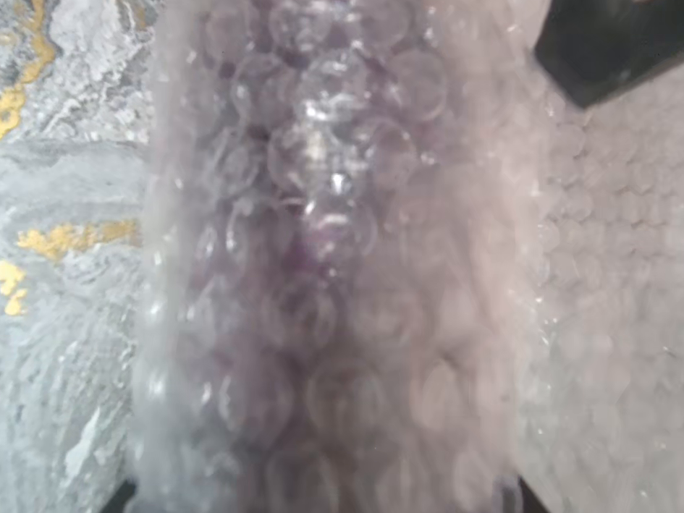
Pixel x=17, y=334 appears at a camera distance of 0.097 m.
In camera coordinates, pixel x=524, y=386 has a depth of 0.140 m.
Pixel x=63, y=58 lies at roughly 0.101 m from the camera.
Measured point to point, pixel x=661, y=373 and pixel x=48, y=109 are 0.183 m apart.
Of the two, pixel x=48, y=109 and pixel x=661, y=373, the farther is pixel x=661, y=373.
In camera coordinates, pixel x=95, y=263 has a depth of 0.102 m.
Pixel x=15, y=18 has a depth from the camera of 0.098 m.
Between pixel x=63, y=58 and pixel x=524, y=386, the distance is 0.138 m.
